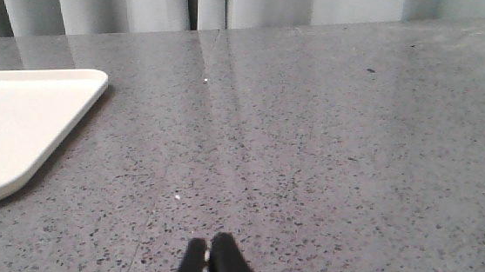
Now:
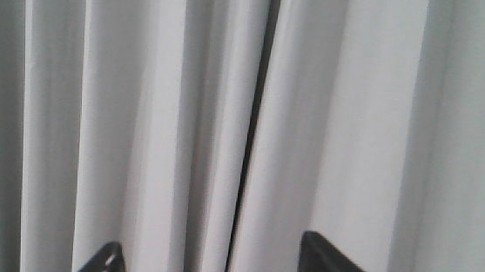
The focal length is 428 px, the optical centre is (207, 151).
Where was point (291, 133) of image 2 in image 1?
out of view
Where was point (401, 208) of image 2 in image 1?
out of view
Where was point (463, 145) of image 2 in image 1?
out of view
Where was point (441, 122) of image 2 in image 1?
out of view
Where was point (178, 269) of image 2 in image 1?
out of view
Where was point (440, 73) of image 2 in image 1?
out of view
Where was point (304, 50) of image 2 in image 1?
out of view
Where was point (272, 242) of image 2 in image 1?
out of view
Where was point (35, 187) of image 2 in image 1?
out of view
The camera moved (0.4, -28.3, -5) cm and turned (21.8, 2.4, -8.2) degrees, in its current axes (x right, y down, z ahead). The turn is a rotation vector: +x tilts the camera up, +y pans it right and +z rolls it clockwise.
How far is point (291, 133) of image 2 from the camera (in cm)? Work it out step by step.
In image 1: out of view, so can't triangulate
Depth by eye ≈ 63.5 cm
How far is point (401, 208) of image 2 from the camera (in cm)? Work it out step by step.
In image 1: out of view, so can't triangulate
Depth by eye ≈ 62.2 cm
